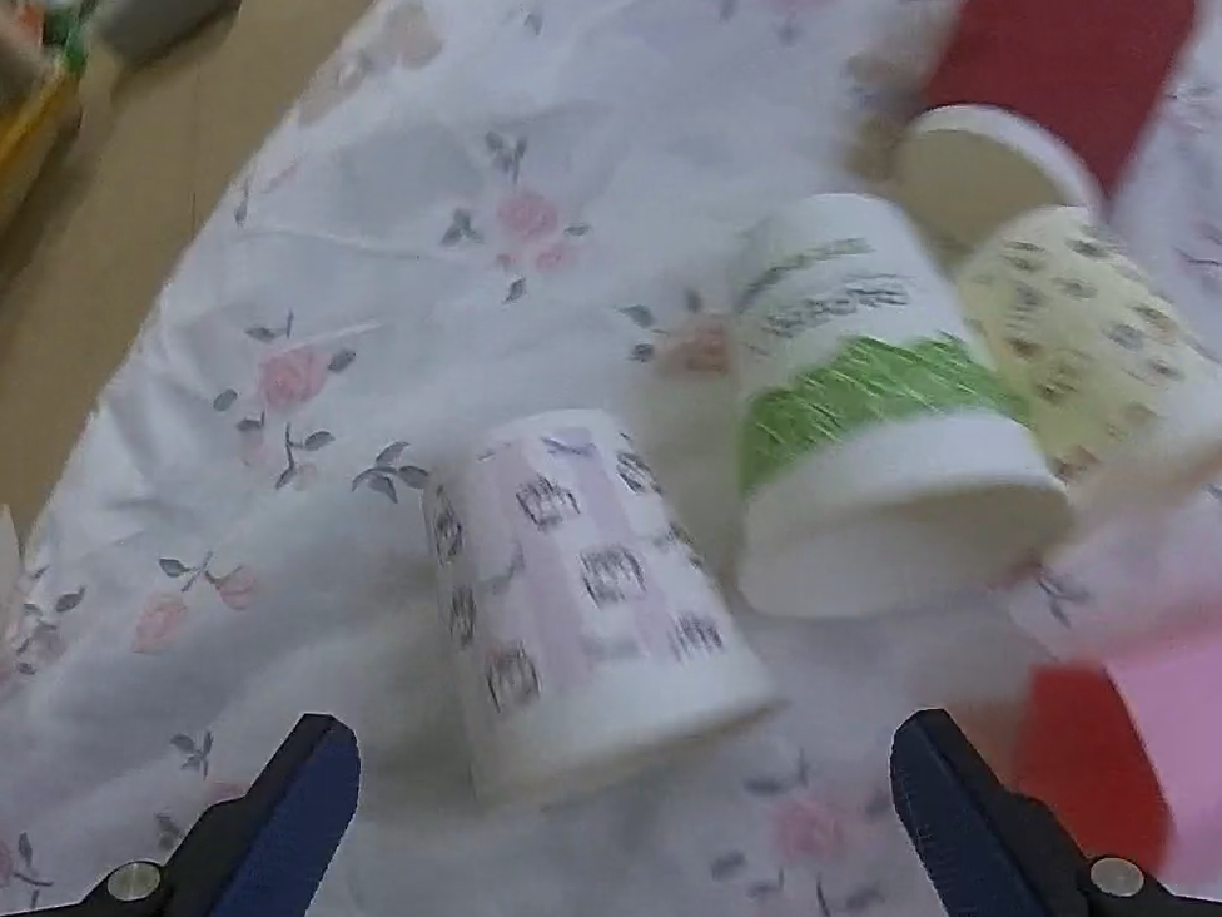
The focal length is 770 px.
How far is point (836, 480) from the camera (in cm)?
13.3
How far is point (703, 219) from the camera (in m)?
0.222
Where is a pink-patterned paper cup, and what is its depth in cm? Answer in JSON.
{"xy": [590, 603], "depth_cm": 13.9}
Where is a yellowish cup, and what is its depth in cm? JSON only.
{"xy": [1107, 343], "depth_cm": 14.0}
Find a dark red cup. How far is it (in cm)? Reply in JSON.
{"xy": [1072, 19], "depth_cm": 16.2}
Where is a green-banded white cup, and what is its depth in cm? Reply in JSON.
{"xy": [859, 420], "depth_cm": 13.5}
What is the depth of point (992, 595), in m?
0.186
